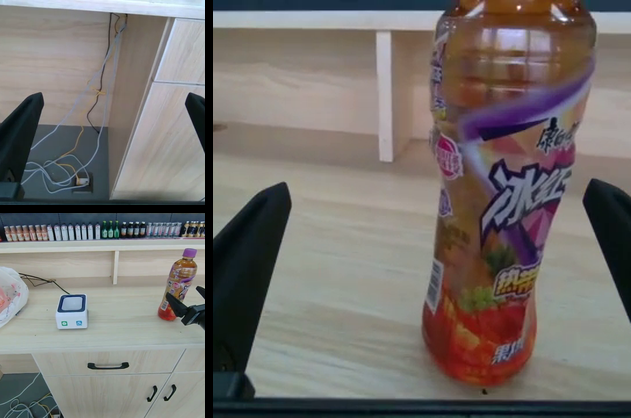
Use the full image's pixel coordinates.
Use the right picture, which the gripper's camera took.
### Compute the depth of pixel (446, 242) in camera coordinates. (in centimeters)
~17.3 centimeters

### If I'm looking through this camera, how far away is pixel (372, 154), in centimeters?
~53.2 centimeters

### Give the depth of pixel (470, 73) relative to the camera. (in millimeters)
~126 millimeters

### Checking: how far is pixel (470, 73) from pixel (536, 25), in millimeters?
~24 millimeters

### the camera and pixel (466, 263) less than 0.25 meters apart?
Yes

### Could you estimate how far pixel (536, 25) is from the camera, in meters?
~0.116 meters

